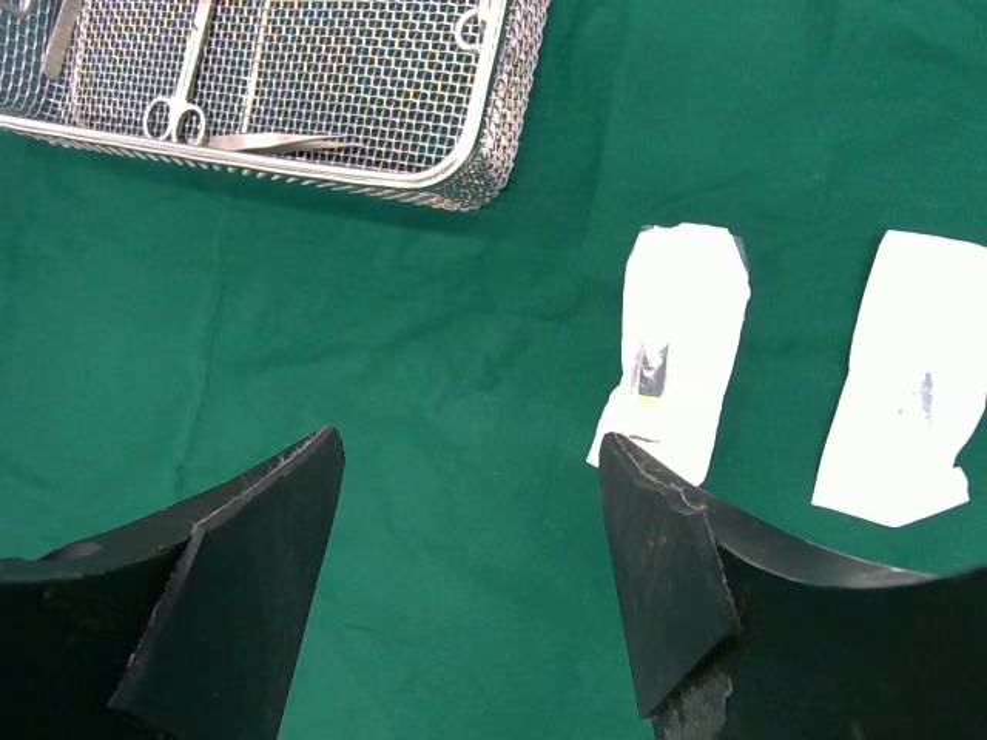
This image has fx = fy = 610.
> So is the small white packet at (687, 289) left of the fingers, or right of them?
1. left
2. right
2
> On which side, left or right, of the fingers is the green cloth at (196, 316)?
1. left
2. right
1
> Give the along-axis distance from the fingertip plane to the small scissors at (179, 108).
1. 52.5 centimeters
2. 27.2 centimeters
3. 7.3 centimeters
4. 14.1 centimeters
2
